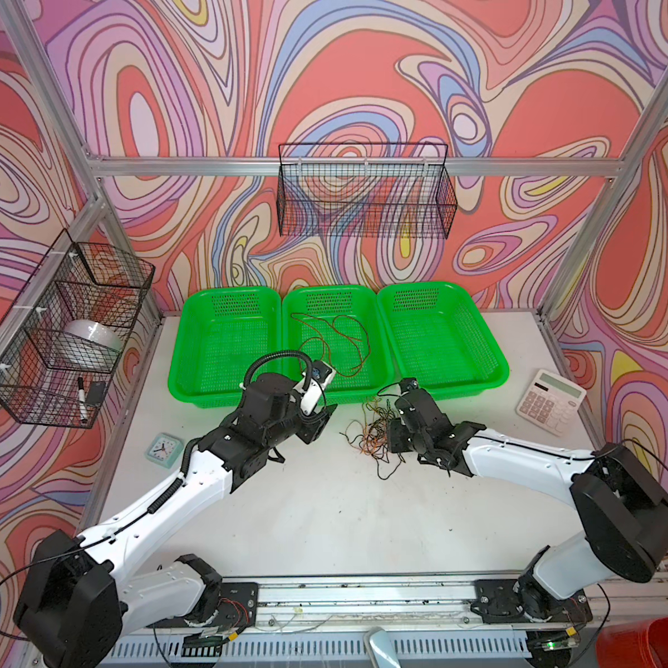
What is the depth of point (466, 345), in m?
1.143
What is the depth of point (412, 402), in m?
0.699
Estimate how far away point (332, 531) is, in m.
0.844
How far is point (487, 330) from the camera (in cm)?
107.4
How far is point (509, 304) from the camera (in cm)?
129.0
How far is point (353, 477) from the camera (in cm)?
91.9
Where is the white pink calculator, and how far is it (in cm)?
(544, 403), 101.8 cm
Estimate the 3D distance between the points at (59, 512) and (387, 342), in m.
0.801
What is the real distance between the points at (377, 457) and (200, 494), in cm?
50.0
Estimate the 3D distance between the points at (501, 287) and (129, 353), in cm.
109.3
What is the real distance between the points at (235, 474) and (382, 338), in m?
0.600
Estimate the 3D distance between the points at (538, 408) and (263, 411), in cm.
74.2
